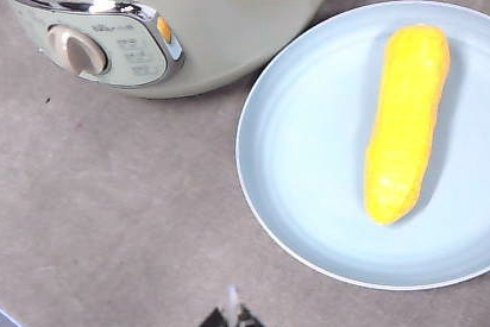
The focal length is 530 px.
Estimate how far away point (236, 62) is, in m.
0.36
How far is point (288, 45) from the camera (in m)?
0.37
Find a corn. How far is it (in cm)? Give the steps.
Location: (406, 123)
Edge pixels: (386, 223), (423, 24)
Apparent size = sqrt((423 - 386)^2 + (223 - 24)^2) = 202 px
Actual size ≈ 12.8 cm
Depth = focal length * actual size / apparent size = 530 * 12.8 / 202 = 33.6 cm
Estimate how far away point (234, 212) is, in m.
0.37
